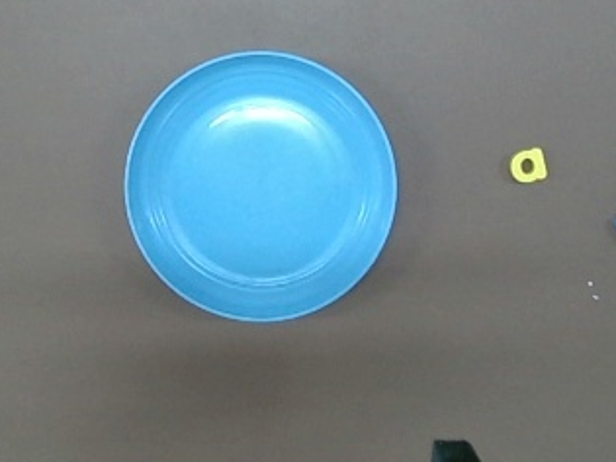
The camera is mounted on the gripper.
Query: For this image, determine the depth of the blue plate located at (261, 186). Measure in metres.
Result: 0.569 metres.
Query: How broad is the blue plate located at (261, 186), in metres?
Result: 0.199 metres.
